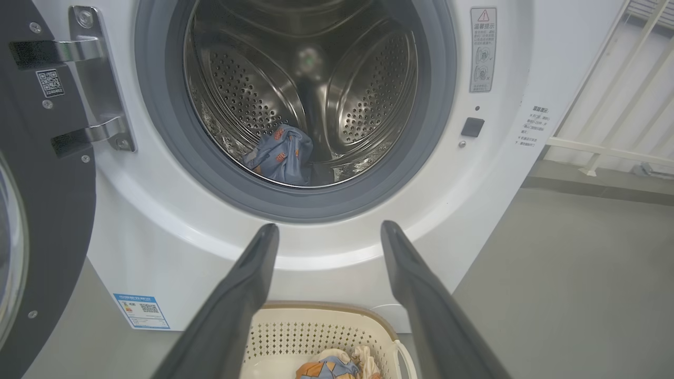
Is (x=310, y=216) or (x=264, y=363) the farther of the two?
(x=264, y=363)

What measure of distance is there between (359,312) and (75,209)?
39.4cm

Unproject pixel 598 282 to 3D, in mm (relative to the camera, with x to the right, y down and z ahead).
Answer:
(786, 293, 731)

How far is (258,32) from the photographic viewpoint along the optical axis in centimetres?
49.7

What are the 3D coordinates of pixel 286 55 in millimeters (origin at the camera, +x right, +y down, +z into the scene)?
(-104, -265, 522)

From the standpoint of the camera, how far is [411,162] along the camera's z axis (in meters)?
0.317

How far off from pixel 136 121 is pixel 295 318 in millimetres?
364

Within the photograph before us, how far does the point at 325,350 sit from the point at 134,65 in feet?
1.601

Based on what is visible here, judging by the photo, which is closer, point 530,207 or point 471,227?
point 471,227

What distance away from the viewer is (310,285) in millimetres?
403

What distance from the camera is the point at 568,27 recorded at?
228 mm

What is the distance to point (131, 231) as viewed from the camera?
0.317m

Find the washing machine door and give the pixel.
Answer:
(47,210)

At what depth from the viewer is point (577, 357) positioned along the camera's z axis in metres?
0.525

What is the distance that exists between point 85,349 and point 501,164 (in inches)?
28.54

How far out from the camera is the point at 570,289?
2.285 ft

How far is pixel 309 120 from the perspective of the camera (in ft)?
1.976

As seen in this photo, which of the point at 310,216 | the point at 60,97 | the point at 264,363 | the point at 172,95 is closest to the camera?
the point at 60,97
